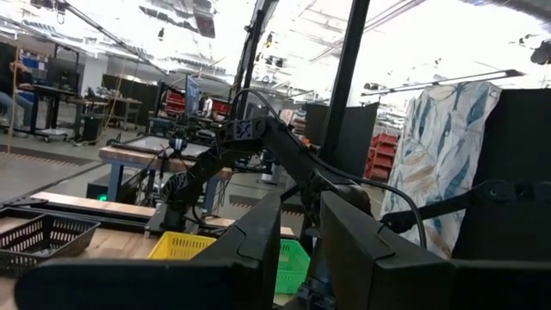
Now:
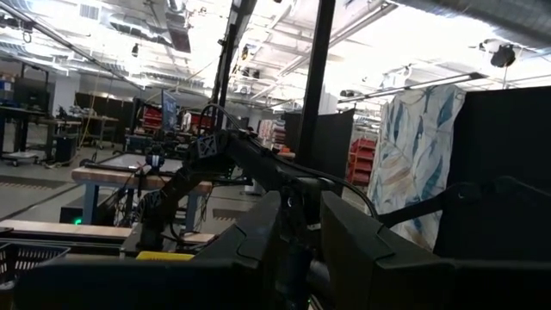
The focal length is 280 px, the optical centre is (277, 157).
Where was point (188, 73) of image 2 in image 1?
[212, 59]
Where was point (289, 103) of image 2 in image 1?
[311, 94]
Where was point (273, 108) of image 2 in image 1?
[294, 98]
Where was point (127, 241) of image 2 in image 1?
[152, 220]
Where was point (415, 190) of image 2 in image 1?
[437, 189]
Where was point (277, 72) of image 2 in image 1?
[300, 62]
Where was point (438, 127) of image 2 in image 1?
[468, 126]
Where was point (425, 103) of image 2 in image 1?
[455, 100]
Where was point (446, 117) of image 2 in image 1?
[477, 115]
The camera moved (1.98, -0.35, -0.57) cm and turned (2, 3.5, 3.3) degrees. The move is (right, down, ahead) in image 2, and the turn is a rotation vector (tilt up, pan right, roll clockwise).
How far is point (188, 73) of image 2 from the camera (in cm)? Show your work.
Match in image 1: (212, 59)
Lens distortion: small
With the camera's turn undone = (212, 59) rotated by (-2, -3.5, -3.3) degrees = (189, 73)
Parallax in x = 189 - 188 = 1 px, too small to triangulate
Depth ~ 539.1 cm
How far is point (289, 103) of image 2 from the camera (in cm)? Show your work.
Match in image 1: (311, 94)
Lens distortion: small
With the camera's turn undone = (311, 94) rotated by (-2, -3.5, -3.3) degrees = (290, 103)
Parallax in x = 290 - 289 = 1 px, too small to triangulate
Depth ~ 544.9 cm
